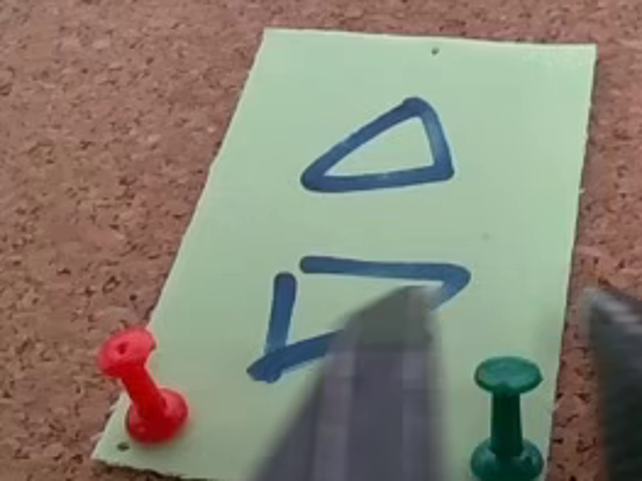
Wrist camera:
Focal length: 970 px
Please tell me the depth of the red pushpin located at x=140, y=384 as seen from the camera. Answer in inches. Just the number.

4.3

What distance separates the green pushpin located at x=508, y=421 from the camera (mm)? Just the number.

102

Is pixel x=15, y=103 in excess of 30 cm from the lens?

no

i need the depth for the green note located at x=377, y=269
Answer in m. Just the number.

0.127

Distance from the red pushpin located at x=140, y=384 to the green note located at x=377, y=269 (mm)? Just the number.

35

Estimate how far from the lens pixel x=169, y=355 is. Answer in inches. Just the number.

4.8

